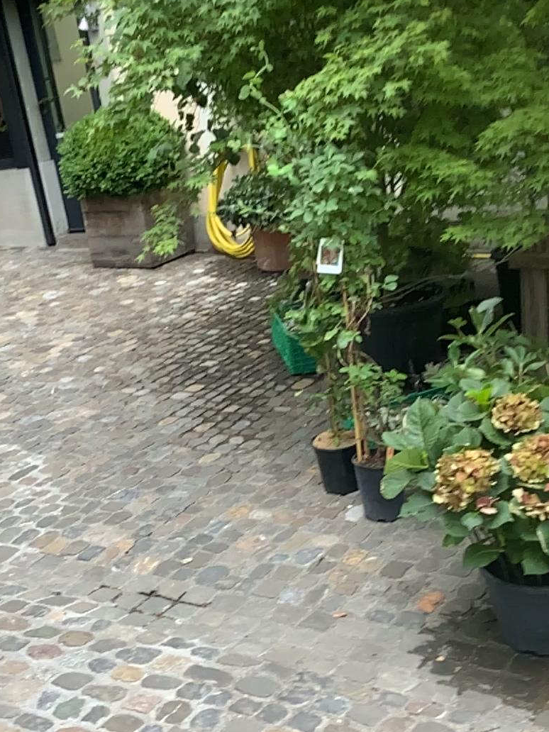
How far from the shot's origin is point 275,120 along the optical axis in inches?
155

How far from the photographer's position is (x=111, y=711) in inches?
114

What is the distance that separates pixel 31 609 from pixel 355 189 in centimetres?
170

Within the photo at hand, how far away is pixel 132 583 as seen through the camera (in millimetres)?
3636

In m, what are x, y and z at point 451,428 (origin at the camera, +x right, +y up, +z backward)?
(0.46, -0.16, -2.96)

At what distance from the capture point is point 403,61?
374 cm

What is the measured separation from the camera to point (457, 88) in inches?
148

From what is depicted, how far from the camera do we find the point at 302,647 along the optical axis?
10.3 feet

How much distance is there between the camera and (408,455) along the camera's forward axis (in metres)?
2.88

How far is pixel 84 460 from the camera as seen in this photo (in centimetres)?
476

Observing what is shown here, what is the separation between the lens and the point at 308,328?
13.5 ft

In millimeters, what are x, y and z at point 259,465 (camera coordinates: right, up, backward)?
(-58, -397, -4488)

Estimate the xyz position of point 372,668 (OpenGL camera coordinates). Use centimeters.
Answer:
(26, -80, -298)
